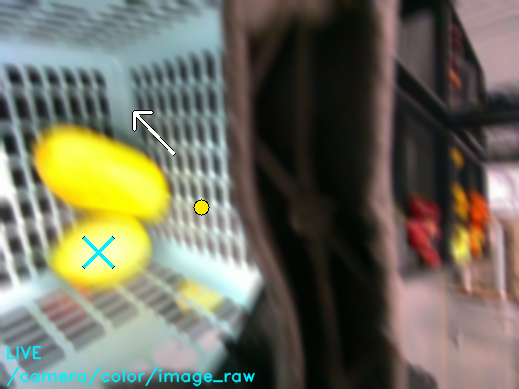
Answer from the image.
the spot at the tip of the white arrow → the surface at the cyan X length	13.3 cm
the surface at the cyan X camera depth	25.8 cm
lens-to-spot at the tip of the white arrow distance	30.4 cm
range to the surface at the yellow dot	29.8 cm
